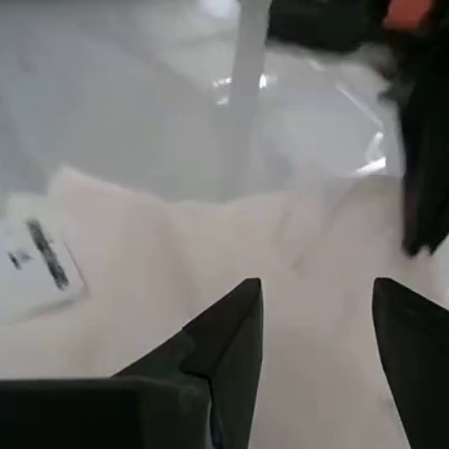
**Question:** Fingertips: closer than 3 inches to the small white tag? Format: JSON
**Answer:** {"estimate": false}

